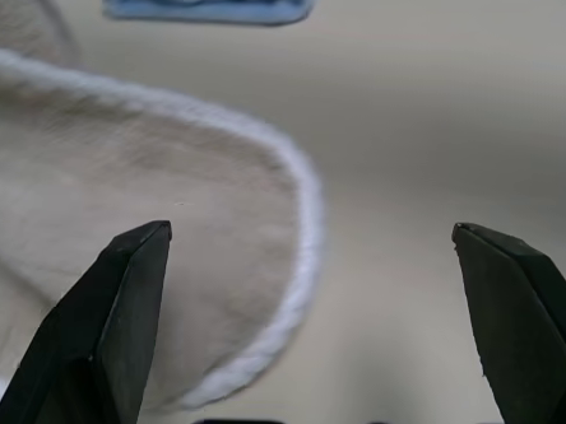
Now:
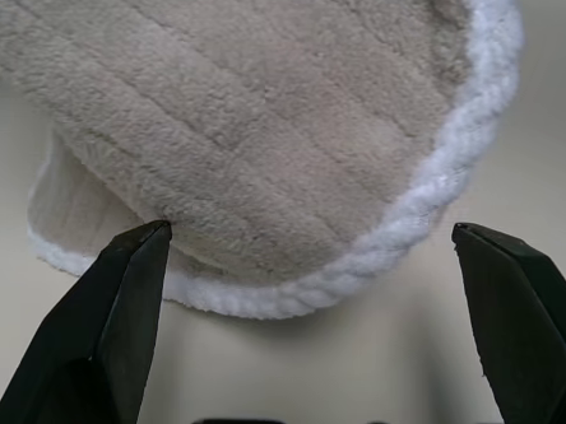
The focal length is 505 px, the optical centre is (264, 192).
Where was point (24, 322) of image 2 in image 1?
out of view
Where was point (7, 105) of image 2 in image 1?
out of view
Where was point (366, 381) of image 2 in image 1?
out of view
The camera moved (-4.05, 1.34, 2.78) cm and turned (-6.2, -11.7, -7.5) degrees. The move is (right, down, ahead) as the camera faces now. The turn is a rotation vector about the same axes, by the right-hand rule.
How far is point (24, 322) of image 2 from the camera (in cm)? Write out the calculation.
Same point in image 1: out of view, so can't triangulate
Depth by eye ≈ 18.2 cm
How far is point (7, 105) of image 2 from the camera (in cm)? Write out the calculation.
Same point in image 1: out of view, so can't triangulate
Depth by eye ≈ 27.2 cm
